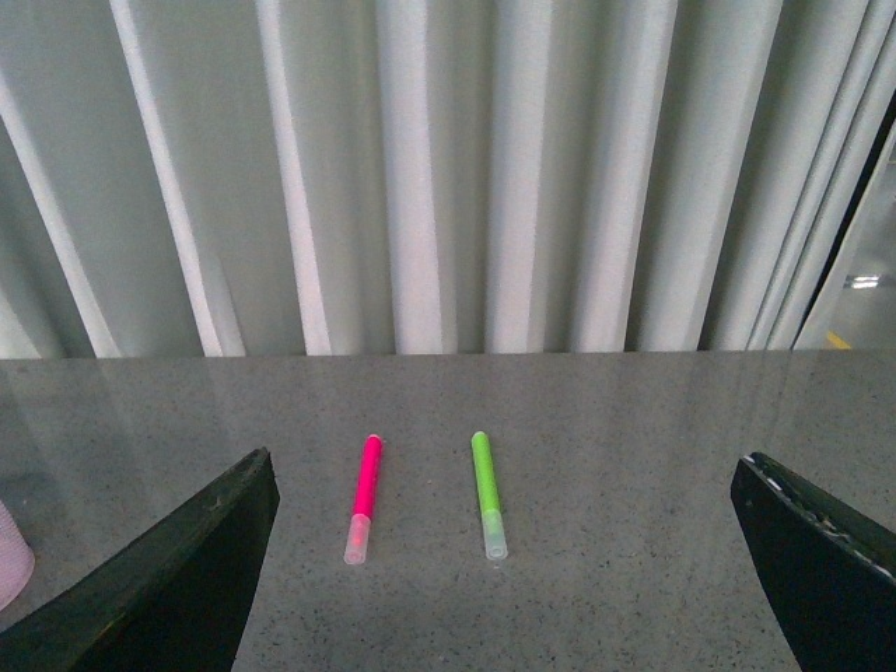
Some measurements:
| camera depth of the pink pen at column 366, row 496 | 451 millimetres |
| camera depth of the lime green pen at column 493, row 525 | 426 millimetres |
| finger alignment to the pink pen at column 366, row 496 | 76 millimetres to the left, 264 millimetres down |
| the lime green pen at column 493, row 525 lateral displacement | 25 millimetres to the right |
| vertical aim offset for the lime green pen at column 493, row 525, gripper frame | 265 millimetres down |
